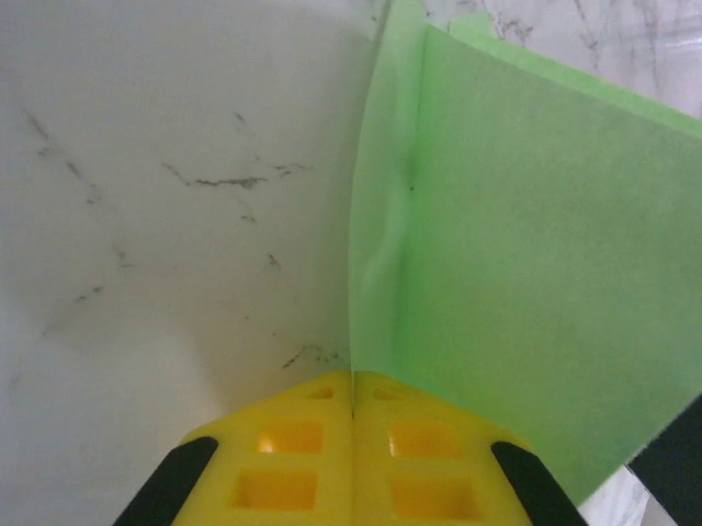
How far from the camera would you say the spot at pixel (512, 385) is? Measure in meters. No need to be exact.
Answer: Roughly 0.09 meters
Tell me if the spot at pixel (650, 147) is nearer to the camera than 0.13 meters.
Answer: Yes
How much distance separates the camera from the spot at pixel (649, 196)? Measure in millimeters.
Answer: Roughly 68 millimeters
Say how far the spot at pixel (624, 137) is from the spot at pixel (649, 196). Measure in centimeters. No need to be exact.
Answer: Roughly 1 centimeter
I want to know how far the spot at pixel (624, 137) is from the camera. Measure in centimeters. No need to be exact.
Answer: Roughly 7 centimeters
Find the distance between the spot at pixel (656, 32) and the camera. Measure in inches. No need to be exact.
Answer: Roughly 7 inches
